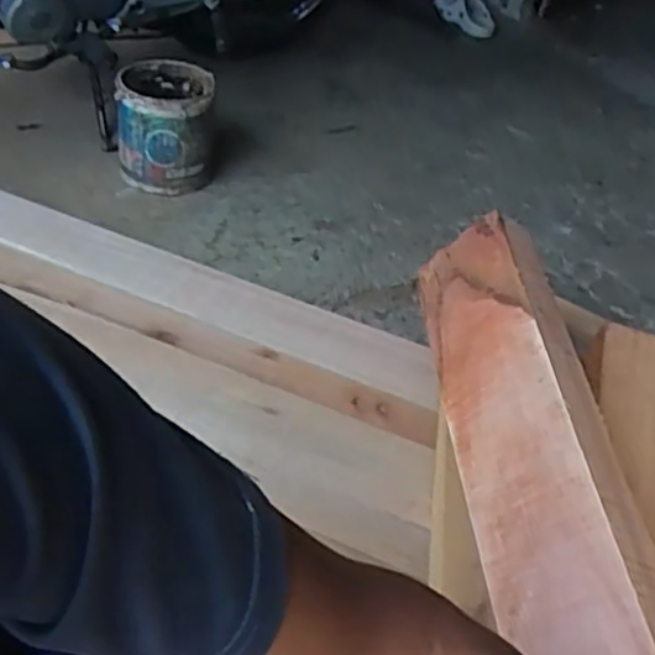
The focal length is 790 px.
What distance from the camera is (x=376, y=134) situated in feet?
5.819

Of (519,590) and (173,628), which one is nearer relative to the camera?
(173,628)

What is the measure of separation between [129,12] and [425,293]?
100.6cm

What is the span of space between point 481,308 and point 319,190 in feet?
2.747

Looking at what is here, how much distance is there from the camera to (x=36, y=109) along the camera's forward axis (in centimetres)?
159.3

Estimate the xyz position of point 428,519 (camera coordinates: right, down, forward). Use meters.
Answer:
(0.112, 0.214, 0.891)

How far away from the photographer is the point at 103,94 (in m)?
1.504

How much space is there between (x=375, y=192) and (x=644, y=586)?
1.133 metres

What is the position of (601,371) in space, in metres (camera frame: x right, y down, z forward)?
(0.305, 0.049, 0.896)

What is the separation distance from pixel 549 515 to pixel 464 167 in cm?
126.0

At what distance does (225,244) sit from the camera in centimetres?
139.6

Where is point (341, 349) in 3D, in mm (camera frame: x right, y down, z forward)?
(20, 31, 1139)

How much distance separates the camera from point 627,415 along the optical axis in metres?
0.856

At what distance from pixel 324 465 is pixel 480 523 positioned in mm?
292

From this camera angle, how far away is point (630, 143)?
1.930 metres

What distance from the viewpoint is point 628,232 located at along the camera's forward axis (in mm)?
1684

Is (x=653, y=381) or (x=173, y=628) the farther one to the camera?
(x=653, y=381)

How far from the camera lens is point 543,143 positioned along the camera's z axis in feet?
6.182

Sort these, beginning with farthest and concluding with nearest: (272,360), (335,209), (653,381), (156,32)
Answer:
(156,32) → (335,209) → (272,360) → (653,381)

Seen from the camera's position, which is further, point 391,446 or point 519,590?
point 391,446

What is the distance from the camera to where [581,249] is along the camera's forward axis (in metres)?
1.585

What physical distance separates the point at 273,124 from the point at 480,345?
106.1 centimetres

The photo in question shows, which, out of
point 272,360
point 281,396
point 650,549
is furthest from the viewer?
point 272,360
